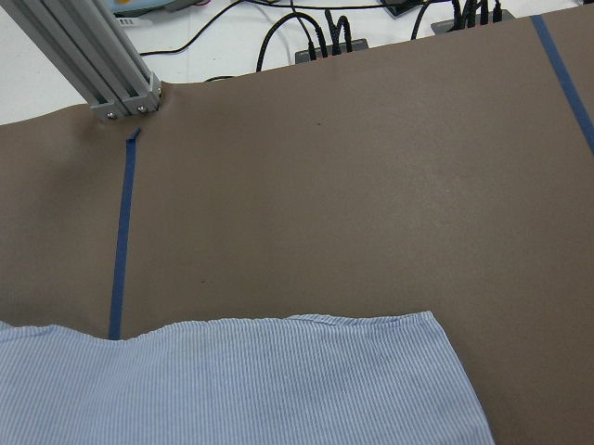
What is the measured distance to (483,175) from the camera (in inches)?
13.59

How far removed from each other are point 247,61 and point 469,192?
38.2cm

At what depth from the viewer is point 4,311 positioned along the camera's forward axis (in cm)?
36.9

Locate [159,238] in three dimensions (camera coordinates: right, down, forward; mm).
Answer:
(-121, 15, 373)

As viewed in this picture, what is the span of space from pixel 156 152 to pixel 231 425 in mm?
257

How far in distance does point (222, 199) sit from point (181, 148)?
0.075 metres

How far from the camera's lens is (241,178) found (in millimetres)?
385

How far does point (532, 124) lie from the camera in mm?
357

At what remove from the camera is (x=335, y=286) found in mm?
328

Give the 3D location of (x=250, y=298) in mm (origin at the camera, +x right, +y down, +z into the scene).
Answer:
(-38, 61, 336)

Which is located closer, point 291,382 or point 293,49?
point 291,382

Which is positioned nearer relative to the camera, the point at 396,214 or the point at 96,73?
the point at 396,214

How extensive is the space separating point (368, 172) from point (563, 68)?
0.198m

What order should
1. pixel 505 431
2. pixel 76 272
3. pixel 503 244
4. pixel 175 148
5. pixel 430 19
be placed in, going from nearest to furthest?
pixel 505 431
pixel 503 244
pixel 76 272
pixel 175 148
pixel 430 19

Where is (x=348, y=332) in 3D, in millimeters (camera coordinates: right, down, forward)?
(36, 80, 308)

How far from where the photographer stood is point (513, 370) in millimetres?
281

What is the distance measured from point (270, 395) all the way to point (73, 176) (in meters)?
0.287

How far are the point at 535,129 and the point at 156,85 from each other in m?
0.347

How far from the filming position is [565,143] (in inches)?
13.58

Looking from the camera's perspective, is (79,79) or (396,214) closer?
(396,214)

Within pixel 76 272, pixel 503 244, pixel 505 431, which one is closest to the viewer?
pixel 505 431

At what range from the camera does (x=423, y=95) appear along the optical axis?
0.390 metres

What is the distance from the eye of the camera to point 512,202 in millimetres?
331
